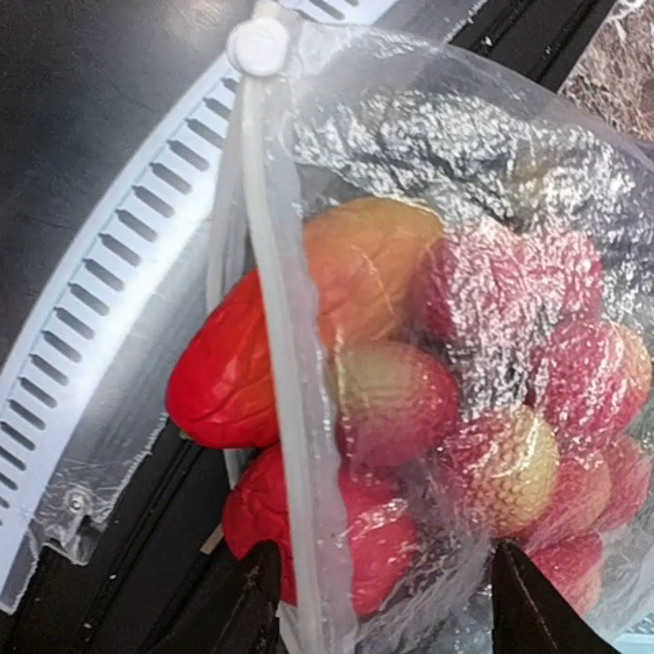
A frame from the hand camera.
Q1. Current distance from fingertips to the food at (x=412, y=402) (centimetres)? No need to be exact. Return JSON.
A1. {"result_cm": 4}

